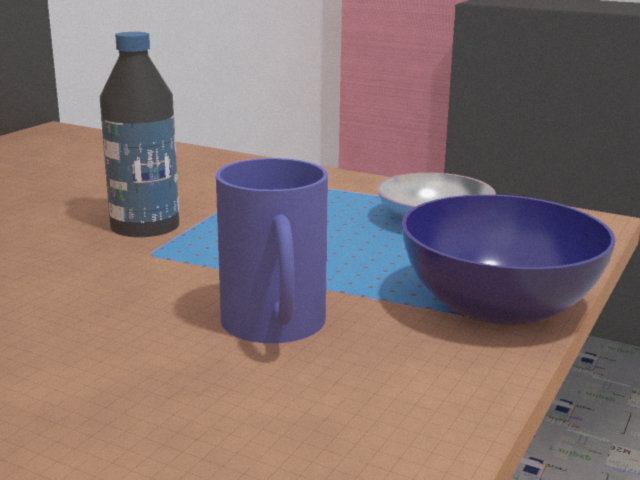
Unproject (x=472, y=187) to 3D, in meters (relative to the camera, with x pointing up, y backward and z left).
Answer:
(0.053, -0.872, -0.155)

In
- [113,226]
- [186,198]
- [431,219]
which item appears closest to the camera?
[431,219]

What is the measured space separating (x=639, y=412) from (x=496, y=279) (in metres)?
1.522

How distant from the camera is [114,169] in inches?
30.84

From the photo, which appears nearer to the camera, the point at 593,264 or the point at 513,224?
the point at 593,264

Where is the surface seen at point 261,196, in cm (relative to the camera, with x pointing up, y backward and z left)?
(2.9, -57.3, 3.9)

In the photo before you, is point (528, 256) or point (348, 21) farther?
point (348, 21)

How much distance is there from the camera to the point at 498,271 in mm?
582

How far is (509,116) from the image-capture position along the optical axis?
7.192 ft

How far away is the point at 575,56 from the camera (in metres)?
2.067

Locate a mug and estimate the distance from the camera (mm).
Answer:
(257, 244), 586 mm

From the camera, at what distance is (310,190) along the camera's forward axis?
1.911 feet

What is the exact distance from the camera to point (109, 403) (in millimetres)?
538

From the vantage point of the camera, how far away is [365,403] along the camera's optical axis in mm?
541

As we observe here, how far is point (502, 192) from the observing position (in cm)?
226.7

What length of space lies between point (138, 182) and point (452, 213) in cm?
28.4

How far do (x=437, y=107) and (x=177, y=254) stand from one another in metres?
1.900

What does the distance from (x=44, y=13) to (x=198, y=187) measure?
1.345ft
